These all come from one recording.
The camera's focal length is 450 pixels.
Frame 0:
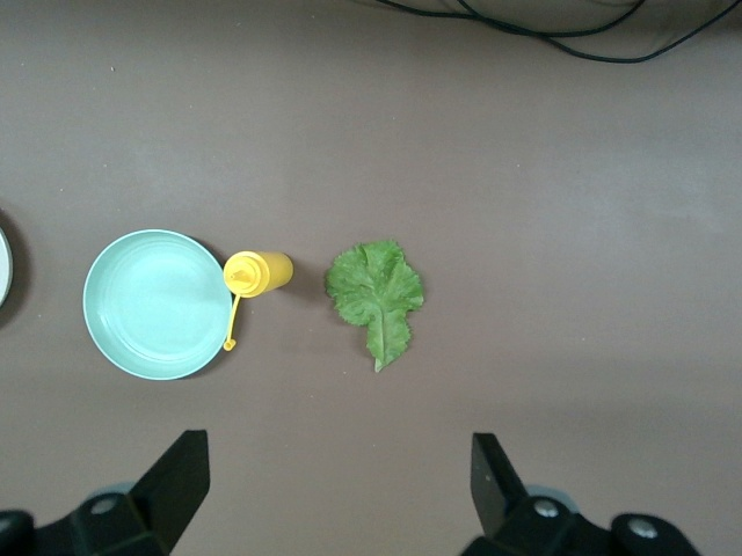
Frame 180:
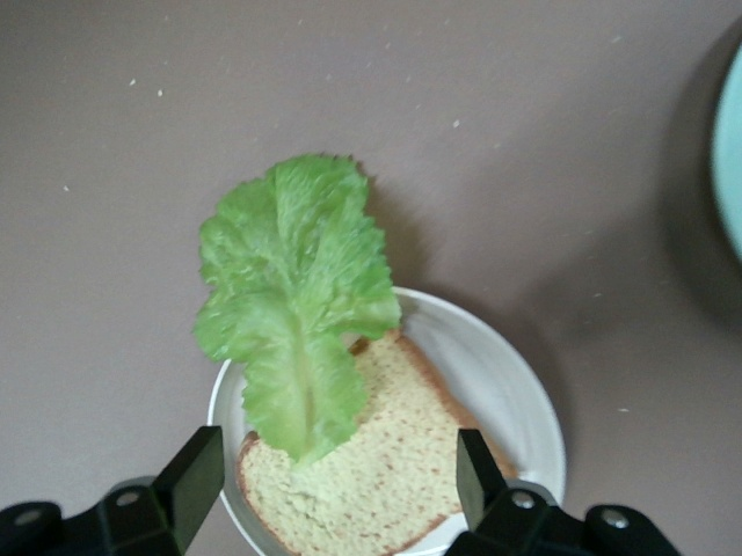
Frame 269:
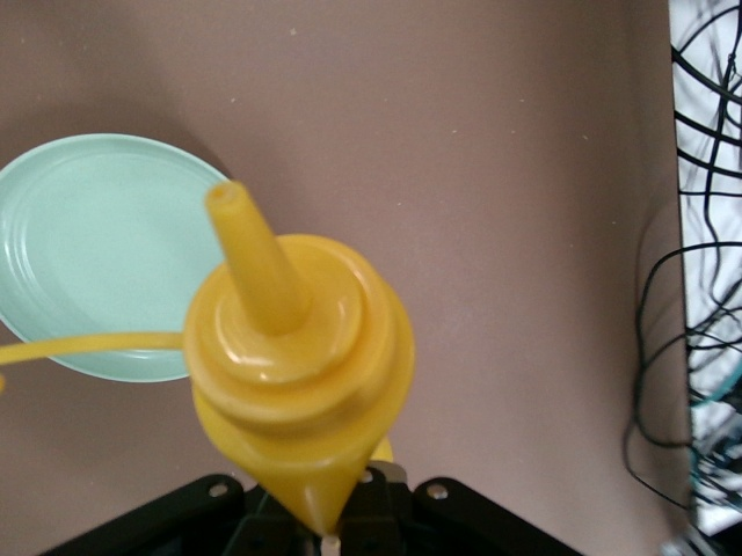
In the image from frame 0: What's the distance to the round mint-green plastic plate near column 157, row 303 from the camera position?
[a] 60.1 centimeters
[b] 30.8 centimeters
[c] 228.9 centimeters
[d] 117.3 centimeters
a
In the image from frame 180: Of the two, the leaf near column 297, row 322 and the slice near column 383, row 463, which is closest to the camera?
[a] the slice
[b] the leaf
b
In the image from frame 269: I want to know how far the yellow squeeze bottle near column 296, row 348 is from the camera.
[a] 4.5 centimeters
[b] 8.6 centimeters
b
